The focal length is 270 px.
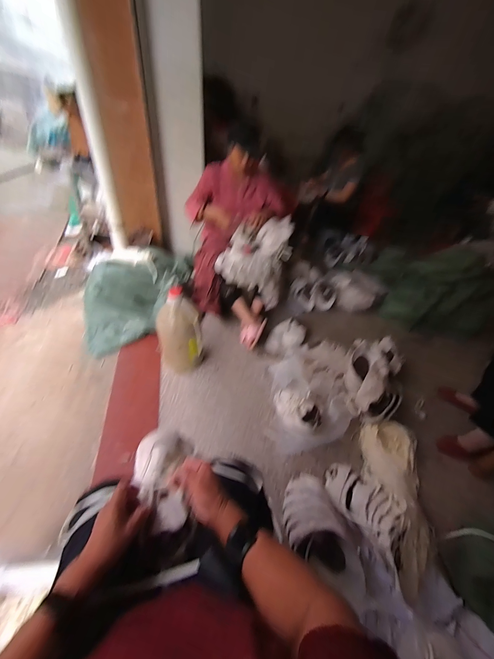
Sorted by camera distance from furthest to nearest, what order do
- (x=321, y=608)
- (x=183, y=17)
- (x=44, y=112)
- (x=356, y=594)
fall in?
(x=44, y=112) > (x=183, y=17) > (x=356, y=594) > (x=321, y=608)

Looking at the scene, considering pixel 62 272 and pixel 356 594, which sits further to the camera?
pixel 62 272

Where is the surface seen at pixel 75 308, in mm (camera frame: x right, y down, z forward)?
(-1097, -135, 1699)

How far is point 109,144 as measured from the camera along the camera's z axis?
147.8 cm

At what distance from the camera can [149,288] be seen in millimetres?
1552

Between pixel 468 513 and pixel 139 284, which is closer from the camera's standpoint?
pixel 468 513

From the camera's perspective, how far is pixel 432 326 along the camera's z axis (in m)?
1.516

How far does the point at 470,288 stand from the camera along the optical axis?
1569 mm

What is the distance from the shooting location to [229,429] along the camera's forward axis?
1.106 m

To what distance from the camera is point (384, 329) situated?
1.587 meters

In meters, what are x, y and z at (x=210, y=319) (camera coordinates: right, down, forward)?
(-0.216, -0.056, 1.555)

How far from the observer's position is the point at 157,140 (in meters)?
1.470

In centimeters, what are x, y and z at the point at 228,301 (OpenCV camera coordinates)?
(-9.7, -14.8, 142.7)

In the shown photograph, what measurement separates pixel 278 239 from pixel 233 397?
2.681 ft

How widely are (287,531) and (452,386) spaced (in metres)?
1.048

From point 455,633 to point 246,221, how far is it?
1.634 metres

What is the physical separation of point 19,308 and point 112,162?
3.716ft

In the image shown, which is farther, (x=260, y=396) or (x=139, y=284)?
(x=139, y=284)

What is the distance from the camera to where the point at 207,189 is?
1455 millimetres

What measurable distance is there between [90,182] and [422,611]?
2659 mm

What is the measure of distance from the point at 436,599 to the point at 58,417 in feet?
4.693

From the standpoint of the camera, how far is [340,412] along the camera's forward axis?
3.480 feet

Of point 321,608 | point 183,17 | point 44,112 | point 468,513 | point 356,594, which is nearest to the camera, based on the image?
point 321,608
